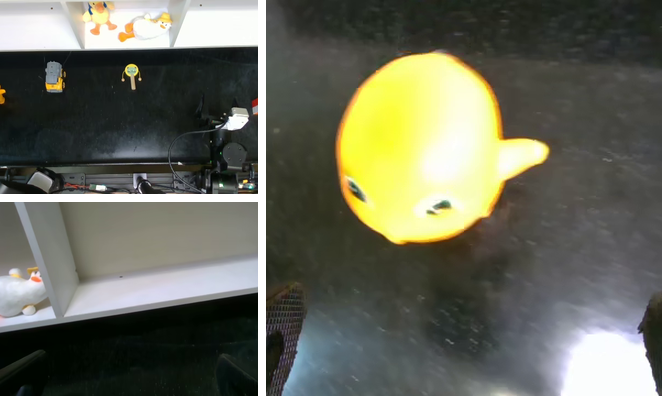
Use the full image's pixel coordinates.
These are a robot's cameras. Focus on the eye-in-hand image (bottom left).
What's the camera's distance to the white duck at (x=12, y=295)? Give it in m. Tell me briefly.
=> It's about 0.312 metres away.
How far do I shift left or right to line up with the white duck at (x=12, y=295)? Give it in m. Tell me briefly.
=> Roughly 0.218 metres to the left for the white duck at (x=12, y=295).
